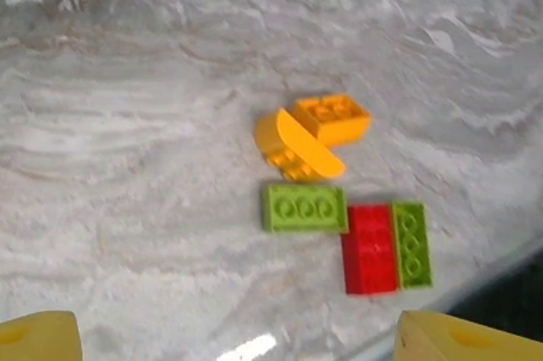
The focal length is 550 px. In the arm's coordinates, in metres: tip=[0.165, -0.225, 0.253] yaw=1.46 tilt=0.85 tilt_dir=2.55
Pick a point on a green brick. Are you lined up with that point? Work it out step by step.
Green brick: pixel (295, 207)
Going straight down, the gripper lands at: (31, 310)
Offset right in the image ≈ 0.165 m
Offset up in the image ≈ 0.067 m
Image right, in the arm's axes = (cos(yaw), sin(yaw)) = (cos(1.46), sin(1.46)) = (0.111, 0.994)
Image up, in the arm's axes = (-sin(yaw), cos(yaw)) = (-0.994, 0.111)
Move = offset right × image right + offset up × image up = 0.165 × (0.111, 0.994) + 0.067 × (-0.994, 0.111) = (-0.048, 0.171) m
Target = tip + move = (0.165, -0.225) + (-0.048, 0.171) = (0.117, -0.054) m
Distance to move = √((-0.048)² + 0.171²) = 0.178 m
Lined up (within 0.02 m)? 0.178 ≥ 0.02, so no
